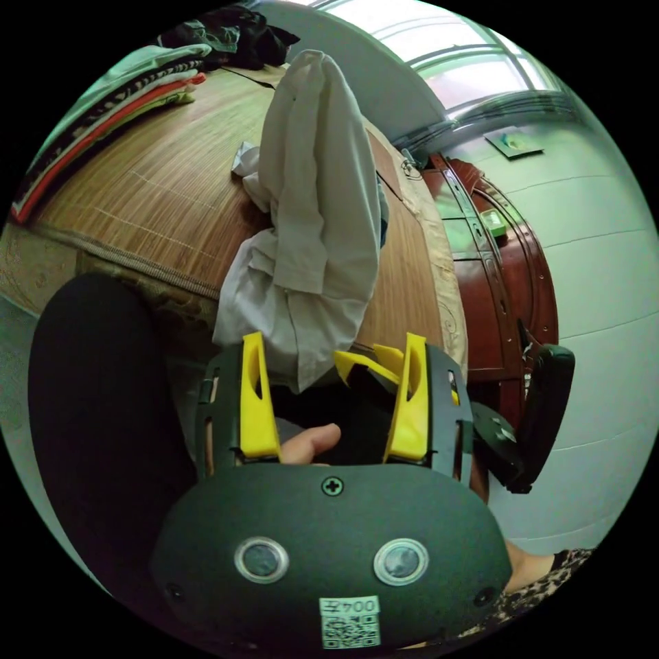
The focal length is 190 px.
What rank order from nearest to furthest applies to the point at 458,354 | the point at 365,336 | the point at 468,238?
the point at 365,336 < the point at 458,354 < the point at 468,238

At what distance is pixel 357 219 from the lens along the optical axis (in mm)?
322

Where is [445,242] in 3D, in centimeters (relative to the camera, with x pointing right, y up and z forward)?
(102.2, 84.4, 147.5)

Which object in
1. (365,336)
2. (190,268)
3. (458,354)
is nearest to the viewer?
(190,268)

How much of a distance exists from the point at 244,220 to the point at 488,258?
192.7 cm

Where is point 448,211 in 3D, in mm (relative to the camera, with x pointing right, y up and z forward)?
(1260, 1364, 1643)

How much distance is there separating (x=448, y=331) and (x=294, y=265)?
3.832ft

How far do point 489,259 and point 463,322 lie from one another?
75.5cm

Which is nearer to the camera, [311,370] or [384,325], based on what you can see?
[311,370]

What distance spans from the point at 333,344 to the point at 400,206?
127.1cm

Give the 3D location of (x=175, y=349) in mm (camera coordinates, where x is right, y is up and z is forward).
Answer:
(-356, -31, 345)

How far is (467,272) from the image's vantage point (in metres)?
1.388

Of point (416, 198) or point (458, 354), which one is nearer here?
point (458, 354)

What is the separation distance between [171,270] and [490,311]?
5.883ft

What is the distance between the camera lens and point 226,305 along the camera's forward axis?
11.74 inches

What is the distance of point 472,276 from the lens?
1.358 meters

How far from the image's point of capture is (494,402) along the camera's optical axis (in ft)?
3.520

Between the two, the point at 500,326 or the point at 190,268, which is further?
the point at 500,326

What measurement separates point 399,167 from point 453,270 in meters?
1.335

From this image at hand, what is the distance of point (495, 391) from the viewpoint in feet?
3.561

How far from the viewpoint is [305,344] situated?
1.220ft

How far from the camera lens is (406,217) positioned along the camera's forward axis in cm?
114.9

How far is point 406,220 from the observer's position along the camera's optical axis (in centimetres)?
113.1
